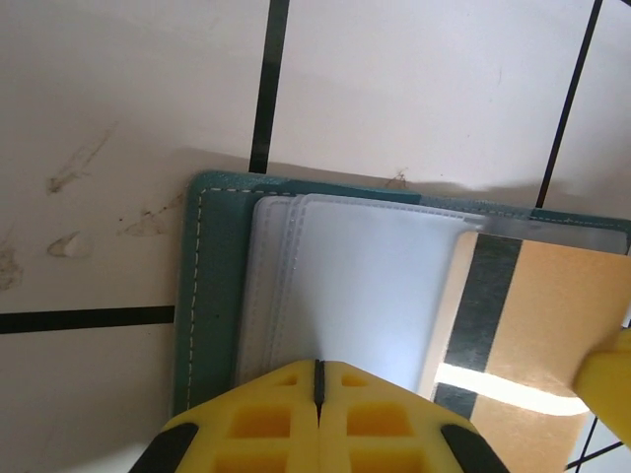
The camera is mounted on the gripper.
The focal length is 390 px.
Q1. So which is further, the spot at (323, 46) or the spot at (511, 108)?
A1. the spot at (511, 108)

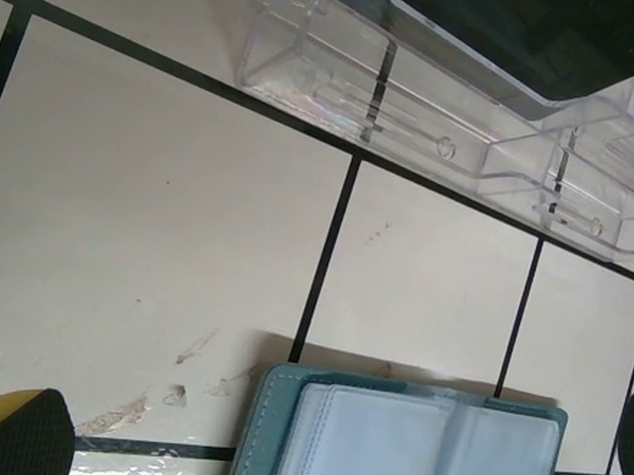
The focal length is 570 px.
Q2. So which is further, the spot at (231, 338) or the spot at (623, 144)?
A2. the spot at (623, 144)

